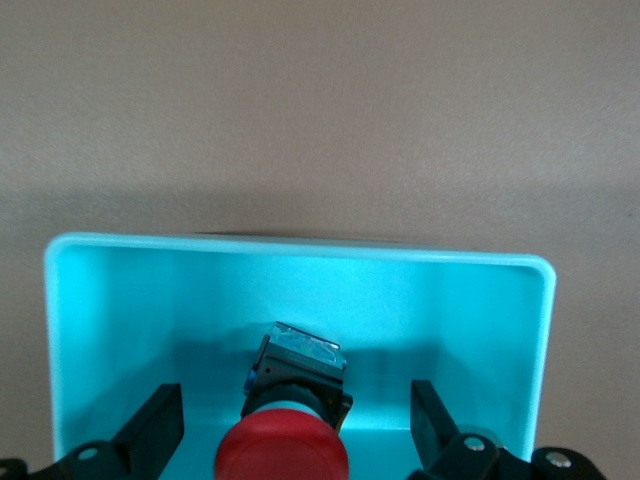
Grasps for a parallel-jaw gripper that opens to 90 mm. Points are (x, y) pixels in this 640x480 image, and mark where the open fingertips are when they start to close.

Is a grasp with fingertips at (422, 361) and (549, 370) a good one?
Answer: Yes

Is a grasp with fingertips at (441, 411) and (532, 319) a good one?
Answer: No

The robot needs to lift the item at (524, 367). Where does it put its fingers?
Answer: [[305, 273], [308, 200]]

